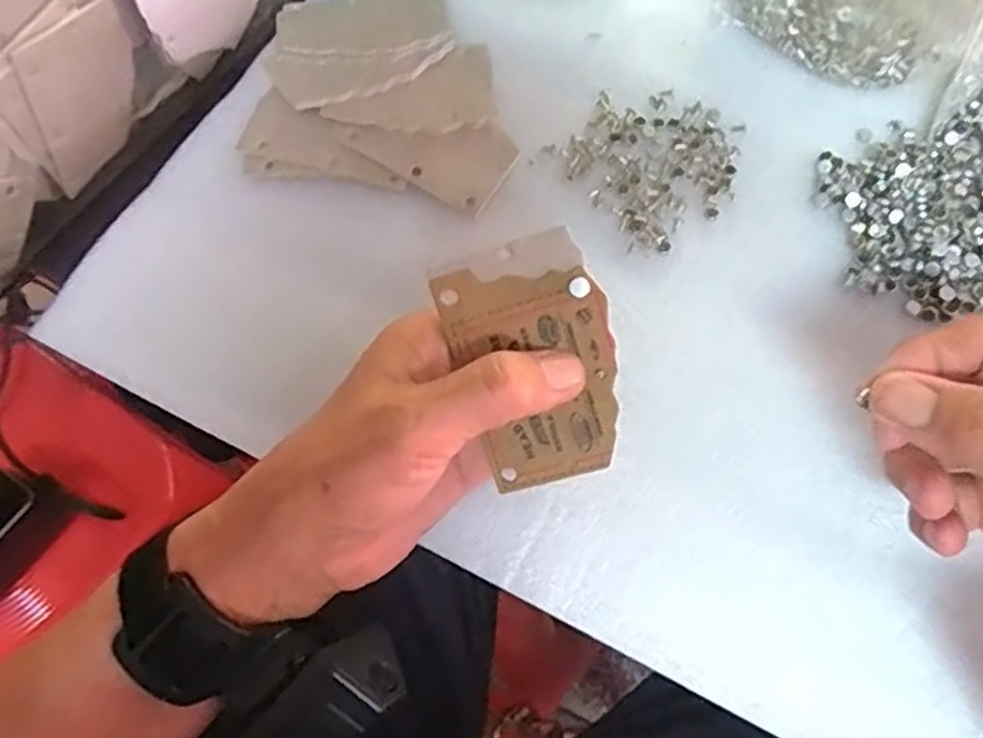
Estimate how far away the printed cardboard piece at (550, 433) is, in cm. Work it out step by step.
Edge pixels: (468, 270), (522, 489)
Real span ≈ 7.8 cm
Span in the image = √((522 - 468)² + (489 - 270)²) = 226 px
Focal length ≈ 740 px
Distance = focal length · real span / span in the image = 740 · 7.8 / 226 = 25.5 cm
